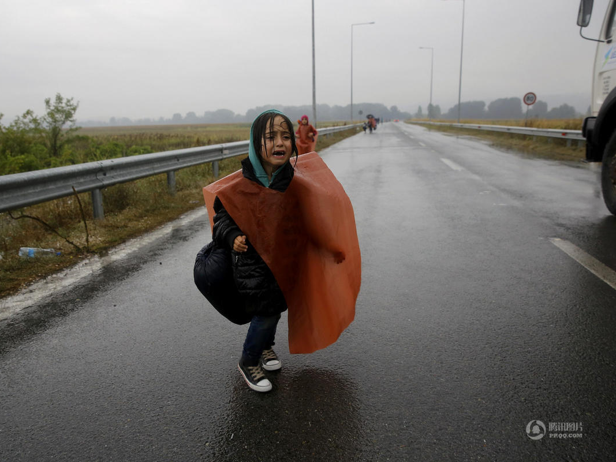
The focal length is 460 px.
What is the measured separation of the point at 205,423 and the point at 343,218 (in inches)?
46.2

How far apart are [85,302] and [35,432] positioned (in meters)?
1.66

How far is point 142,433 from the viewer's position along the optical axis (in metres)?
2.09

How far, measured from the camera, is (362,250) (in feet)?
16.1

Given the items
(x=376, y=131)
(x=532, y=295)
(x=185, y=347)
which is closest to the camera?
(x=185, y=347)

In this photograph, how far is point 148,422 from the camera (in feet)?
7.10

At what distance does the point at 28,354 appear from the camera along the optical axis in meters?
2.83

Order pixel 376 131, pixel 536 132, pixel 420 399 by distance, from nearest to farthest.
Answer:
pixel 420 399 < pixel 536 132 < pixel 376 131

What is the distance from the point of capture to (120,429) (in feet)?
6.96

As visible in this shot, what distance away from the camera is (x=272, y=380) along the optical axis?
2.55 metres

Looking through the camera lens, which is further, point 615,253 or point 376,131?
point 376,131

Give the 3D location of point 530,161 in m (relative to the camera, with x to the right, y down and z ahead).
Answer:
(6.55, -2.03, 13.57)

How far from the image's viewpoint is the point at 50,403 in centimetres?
233

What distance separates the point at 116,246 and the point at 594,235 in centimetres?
542

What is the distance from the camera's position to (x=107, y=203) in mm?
7131

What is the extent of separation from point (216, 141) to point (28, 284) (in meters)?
20.4

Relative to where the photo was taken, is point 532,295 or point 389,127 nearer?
point 532,295

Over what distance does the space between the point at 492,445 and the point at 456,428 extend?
166 millimetres

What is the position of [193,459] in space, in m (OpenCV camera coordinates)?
(-0.47, 0.94, 1.93)

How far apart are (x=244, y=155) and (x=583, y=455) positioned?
41.4 feet

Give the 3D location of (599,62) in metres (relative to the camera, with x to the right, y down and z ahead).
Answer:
(3.97, -2.30, 6.28)

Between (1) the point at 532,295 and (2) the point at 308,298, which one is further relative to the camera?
(1) the point at 532,295

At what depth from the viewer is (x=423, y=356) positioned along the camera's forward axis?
2.70 metres
